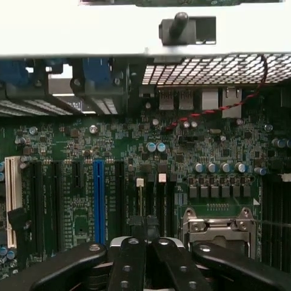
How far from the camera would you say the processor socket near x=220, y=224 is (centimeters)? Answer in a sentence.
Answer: The processor socket near x=220, y=224 has a depth from the camera of 24.0 cm.
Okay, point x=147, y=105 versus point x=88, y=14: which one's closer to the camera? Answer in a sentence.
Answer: Depth-wise, of point x=147, y=105 and point x=88, y=14, the nearer is point x=88, y=14.
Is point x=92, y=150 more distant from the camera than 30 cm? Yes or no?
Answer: no
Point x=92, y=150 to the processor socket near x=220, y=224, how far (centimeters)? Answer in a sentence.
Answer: The distance of point x=92, y=150 from the processor socket near x=220, y=224 is about 14.7 cm.
